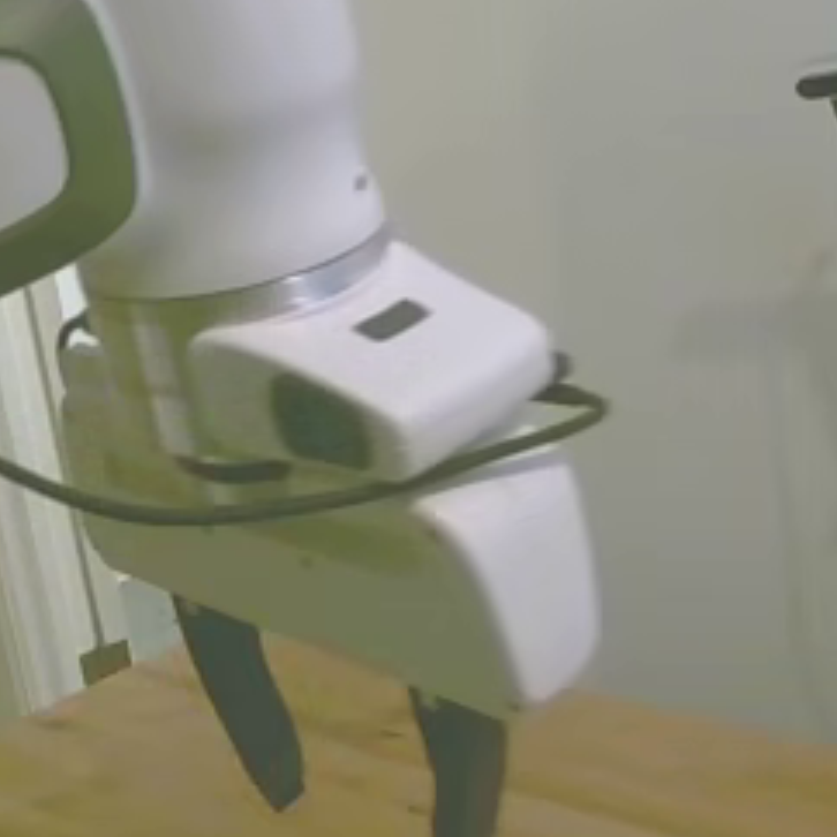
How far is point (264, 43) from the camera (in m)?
0.328
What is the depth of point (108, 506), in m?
0.466
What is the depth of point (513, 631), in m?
0.356
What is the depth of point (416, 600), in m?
0.378
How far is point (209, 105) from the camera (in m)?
0.328
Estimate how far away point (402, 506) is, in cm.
36.1
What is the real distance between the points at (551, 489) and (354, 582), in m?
0.068
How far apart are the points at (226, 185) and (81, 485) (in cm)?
16.8
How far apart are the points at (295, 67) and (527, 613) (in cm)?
15.3
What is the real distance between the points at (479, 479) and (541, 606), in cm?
4.1
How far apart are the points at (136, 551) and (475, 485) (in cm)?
16.8
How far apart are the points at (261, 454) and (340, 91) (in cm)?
10.3
